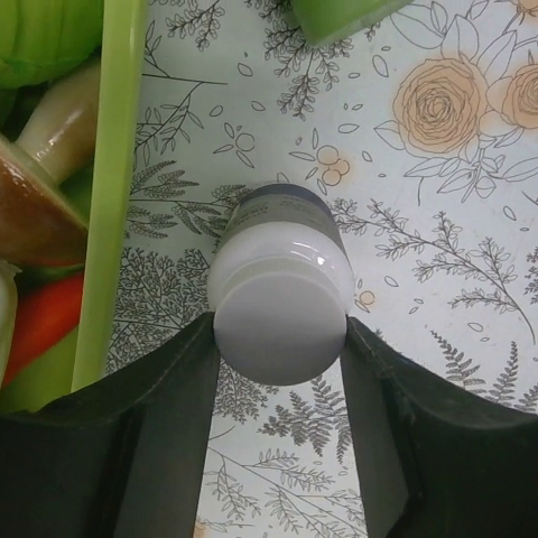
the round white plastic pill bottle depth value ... 12 centimetres
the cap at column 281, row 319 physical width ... 4 centimetres
